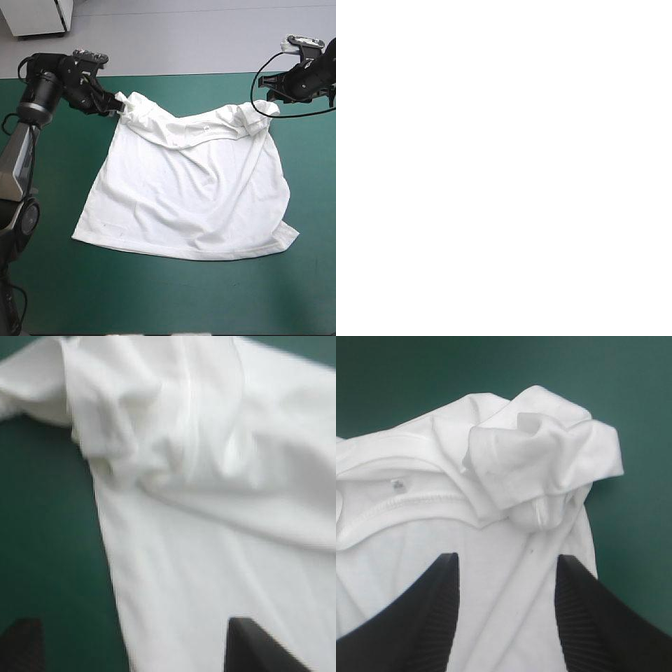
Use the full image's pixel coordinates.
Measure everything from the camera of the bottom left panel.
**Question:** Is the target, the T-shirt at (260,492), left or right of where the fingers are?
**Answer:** That's right.

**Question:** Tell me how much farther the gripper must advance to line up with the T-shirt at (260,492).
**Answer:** 0.168 meters in the pointing direction.

